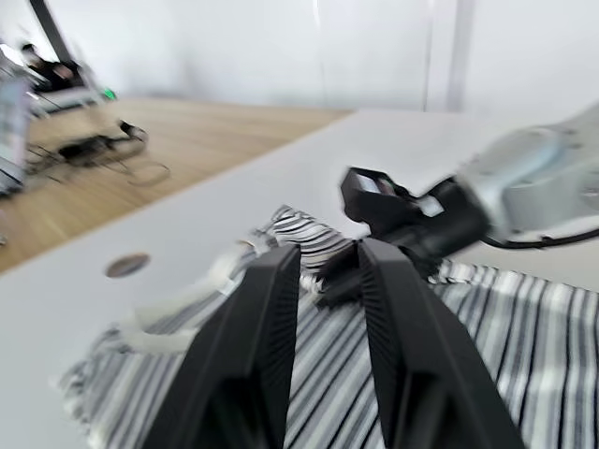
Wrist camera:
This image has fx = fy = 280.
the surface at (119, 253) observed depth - 360 mm.
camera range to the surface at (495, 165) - 186 mm.
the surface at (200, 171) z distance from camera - 568 mm.
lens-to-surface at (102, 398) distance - 205 mm.
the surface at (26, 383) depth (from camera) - 225 mm.
